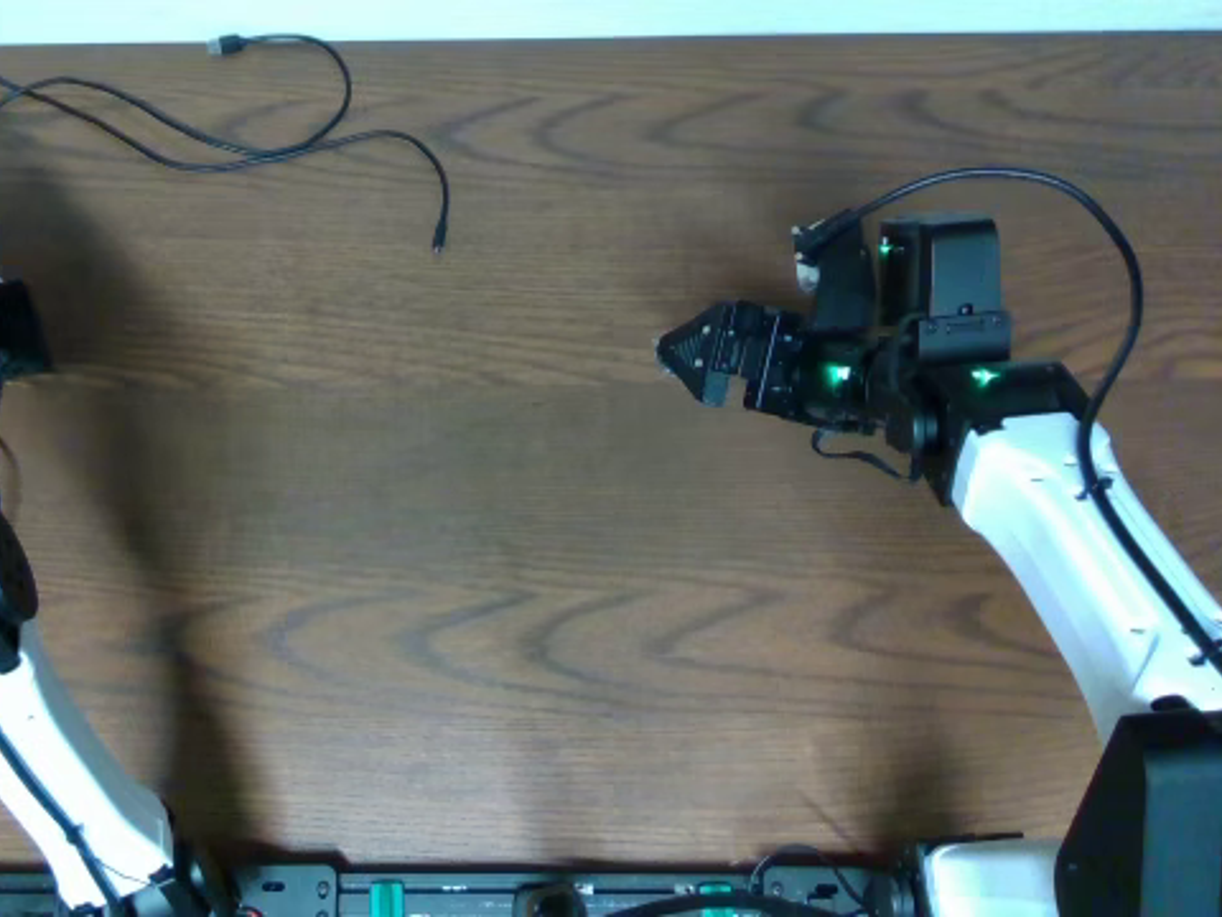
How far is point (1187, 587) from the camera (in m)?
0.477
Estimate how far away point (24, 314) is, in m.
0.877
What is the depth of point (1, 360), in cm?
87.1
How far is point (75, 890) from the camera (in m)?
0.659
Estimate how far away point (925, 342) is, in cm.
63.2
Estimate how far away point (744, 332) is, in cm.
73.5
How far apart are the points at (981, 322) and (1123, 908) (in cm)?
31.1
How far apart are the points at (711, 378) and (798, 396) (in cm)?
5.6
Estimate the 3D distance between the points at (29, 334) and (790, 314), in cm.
55.0
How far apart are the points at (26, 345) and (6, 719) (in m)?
0.376
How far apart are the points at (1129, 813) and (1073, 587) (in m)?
0.105
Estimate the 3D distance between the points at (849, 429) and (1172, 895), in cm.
39.5
